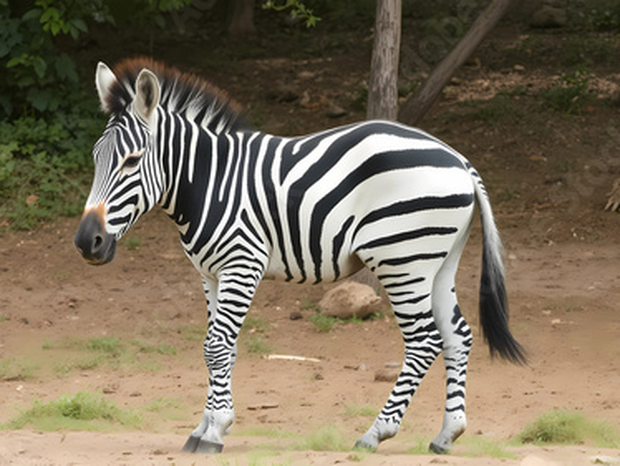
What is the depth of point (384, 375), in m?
15.82
